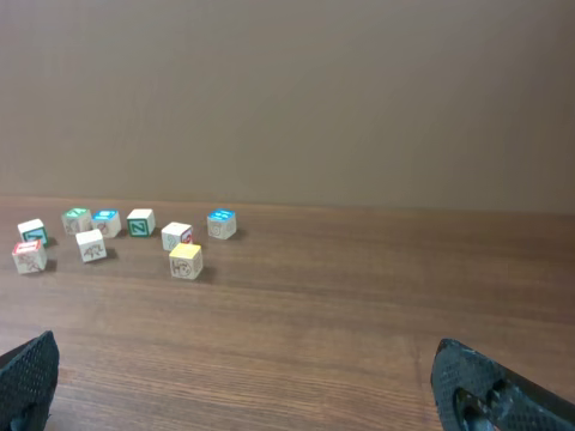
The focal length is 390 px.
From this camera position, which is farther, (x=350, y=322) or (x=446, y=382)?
(x=350, y=322)

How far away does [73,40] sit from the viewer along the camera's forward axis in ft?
1.83

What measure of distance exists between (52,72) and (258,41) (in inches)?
13.33

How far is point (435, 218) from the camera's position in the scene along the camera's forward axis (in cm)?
59.8

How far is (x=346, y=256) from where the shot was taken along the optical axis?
49.8 centimetres

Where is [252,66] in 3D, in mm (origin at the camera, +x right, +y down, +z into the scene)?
(-52, -215, 557)

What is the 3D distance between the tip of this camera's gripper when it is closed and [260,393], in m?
0.24

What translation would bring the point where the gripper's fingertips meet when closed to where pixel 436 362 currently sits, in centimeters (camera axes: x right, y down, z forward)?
(4.6, 0.1, 0.4)

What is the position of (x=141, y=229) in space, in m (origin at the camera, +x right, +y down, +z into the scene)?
(-0.209, 0.020, 0.538)

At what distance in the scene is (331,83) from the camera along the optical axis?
55.9 cm

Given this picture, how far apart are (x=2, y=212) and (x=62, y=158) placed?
13.7 cm

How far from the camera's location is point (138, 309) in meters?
0.40

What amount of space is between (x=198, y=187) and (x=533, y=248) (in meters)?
0.48

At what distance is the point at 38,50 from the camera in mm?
569

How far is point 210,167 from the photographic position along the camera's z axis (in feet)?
2.07

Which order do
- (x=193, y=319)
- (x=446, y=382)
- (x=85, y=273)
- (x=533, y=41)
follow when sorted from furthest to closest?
(x=533, y=41) > (x=85, y=273) > (x=193, y=319) > (x=446, y=382)

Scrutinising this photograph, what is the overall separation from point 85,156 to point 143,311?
378 mm

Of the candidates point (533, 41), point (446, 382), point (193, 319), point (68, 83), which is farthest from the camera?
point (68, 83)

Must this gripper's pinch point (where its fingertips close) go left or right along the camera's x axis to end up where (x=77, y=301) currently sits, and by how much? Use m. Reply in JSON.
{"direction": "left", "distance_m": 0.223}

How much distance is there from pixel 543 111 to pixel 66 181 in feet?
2.47

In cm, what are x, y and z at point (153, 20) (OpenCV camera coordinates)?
(-19.3, -28.0, 53.8)

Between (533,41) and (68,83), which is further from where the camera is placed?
(68,83)

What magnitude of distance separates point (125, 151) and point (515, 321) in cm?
58.4

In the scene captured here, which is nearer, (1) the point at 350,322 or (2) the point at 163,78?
(1) the point at 350,322

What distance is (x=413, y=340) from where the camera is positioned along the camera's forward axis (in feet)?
1.21

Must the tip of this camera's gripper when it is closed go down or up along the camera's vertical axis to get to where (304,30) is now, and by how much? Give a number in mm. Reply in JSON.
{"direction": "up", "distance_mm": 286}

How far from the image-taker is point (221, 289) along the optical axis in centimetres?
43.4
